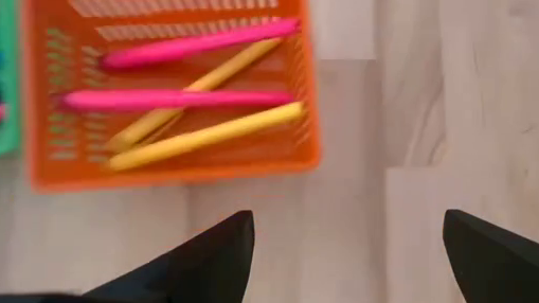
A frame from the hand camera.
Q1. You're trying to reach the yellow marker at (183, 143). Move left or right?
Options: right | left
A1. left

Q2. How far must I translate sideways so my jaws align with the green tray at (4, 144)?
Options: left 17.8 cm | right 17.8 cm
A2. left 17.8 cm

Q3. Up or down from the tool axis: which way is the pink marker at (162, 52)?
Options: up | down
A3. up

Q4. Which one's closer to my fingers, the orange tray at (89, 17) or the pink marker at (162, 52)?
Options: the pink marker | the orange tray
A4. the pink marker

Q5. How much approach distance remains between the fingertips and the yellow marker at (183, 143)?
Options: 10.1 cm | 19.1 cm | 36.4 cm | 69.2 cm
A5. 10.1 cm

